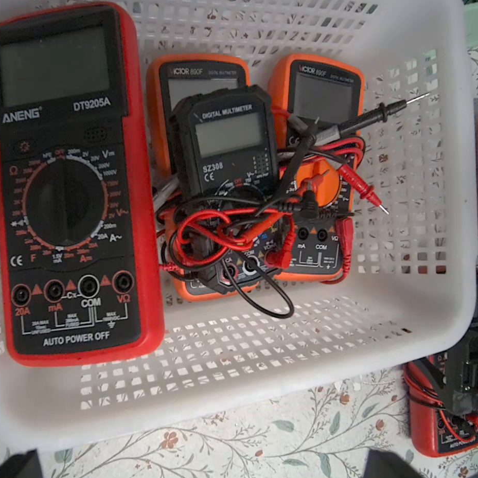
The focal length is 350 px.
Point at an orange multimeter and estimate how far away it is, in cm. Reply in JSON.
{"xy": [317, 87], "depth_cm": 28.8}
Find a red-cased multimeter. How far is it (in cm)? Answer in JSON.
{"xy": [83, 310], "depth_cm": 18.2}
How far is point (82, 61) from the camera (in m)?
0.189
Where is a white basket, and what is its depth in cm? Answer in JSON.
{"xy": [378, 18], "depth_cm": 27.3}
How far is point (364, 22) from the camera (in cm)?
27.5
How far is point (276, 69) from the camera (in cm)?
28.9
